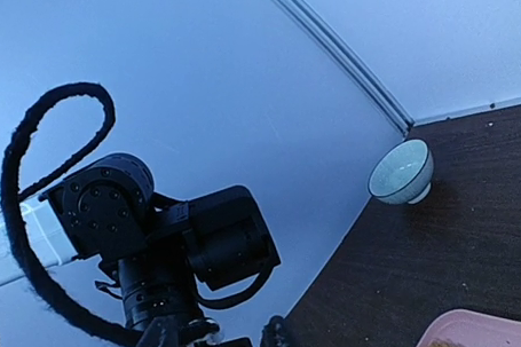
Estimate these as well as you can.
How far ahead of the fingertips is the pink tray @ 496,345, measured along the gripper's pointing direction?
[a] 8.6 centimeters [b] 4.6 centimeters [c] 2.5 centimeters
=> [a] 8.6 centimeters
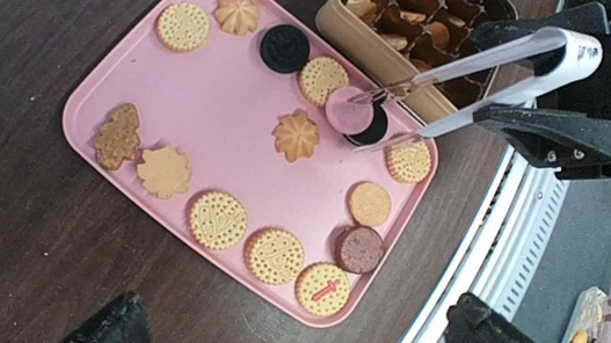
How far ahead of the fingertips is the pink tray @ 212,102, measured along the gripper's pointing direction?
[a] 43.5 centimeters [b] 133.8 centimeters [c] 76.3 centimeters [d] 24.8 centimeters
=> [d] 24.8 centimeters
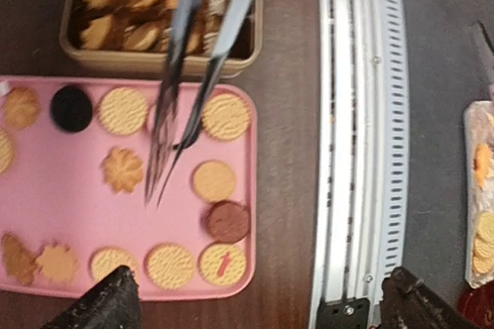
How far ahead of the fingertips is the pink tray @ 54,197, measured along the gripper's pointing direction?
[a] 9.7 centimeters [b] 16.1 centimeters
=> [b] 16.1 centimeters
